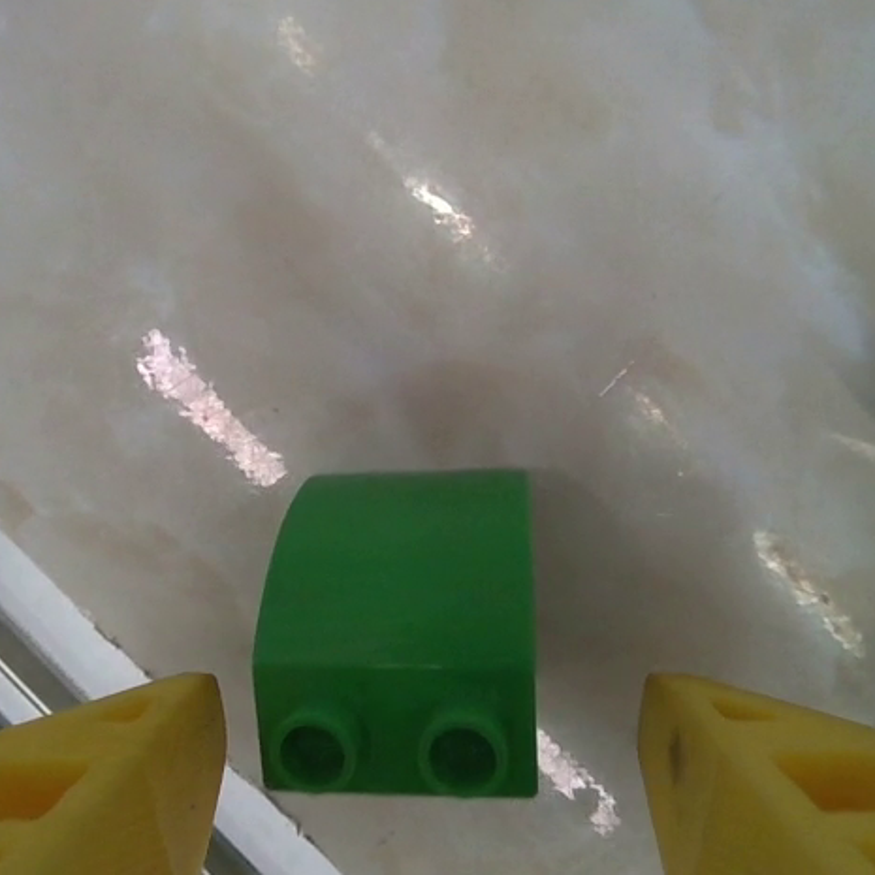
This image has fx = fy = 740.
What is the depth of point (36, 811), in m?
0.072
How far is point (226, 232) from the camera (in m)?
0.104
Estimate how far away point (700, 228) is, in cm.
9.7
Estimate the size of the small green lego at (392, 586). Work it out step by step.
Actual size ≈ 4.0 cm
Edge pixels: (391, 474), (396, 792)
Size in the image = √((396 - 391)² + (792 - 474)²) = 318 px
